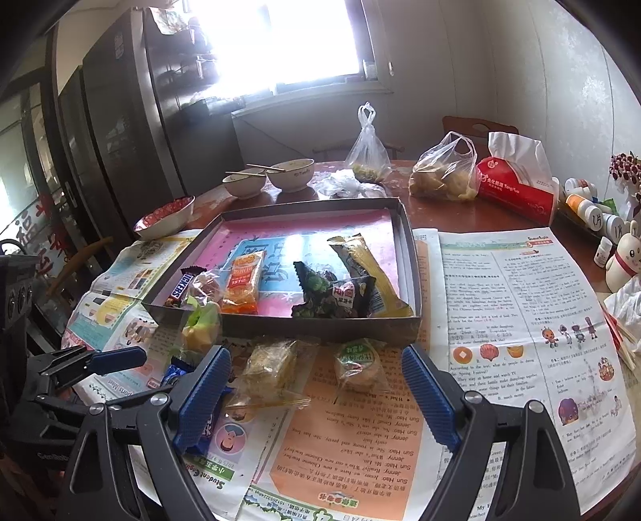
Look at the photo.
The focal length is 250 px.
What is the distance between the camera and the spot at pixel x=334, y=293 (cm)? 18.5
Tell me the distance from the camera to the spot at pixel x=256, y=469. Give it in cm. 13.4
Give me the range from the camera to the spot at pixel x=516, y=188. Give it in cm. 31.2
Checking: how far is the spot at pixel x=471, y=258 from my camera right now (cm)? 26.8
